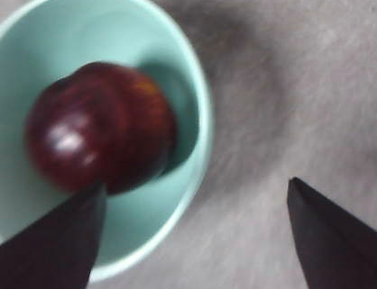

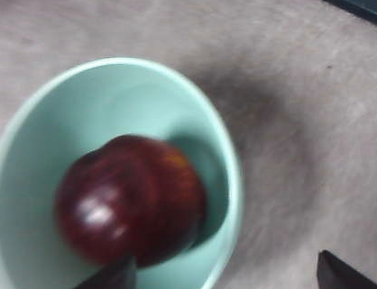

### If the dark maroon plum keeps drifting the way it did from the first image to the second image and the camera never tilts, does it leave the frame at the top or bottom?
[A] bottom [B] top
[A] bottom

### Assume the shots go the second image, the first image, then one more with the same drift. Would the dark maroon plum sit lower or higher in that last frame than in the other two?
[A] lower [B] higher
[B] higher

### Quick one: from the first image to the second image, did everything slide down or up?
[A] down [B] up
[A] down

